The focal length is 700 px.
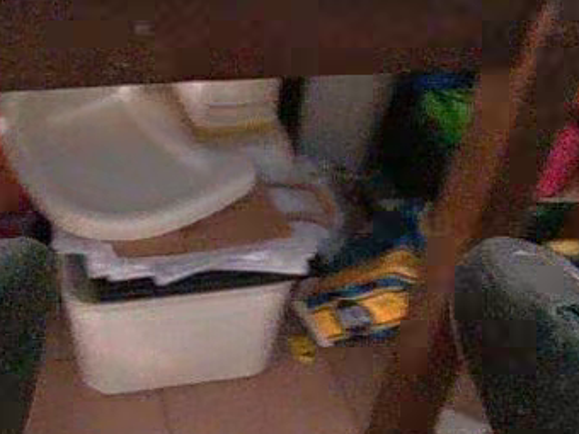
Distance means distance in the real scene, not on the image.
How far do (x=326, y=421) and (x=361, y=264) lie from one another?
9.70 inches

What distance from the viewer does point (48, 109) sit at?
42.29 inches

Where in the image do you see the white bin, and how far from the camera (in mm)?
(176,324), 986 mm

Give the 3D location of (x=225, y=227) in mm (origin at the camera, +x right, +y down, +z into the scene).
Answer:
(-92, 15, 976)

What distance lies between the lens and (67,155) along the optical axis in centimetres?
100.9

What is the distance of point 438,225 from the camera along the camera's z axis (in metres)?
0.766

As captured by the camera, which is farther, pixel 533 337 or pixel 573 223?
pixel 573 223

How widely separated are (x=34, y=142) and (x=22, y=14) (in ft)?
2.031

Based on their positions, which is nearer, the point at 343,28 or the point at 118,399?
the point at 343,28

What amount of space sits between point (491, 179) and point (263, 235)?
380 mm

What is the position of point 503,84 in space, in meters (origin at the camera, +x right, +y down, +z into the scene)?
(0.184, -0.115, 0.626)

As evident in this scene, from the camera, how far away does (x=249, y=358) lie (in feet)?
3.566

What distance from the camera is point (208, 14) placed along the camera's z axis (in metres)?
0.471

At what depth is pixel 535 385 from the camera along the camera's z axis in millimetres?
81

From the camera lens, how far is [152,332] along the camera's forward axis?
0.985m

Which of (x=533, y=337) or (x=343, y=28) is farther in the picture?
(x=343, y=28)

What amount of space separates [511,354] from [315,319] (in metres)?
1.020

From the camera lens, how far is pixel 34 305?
8.9cm
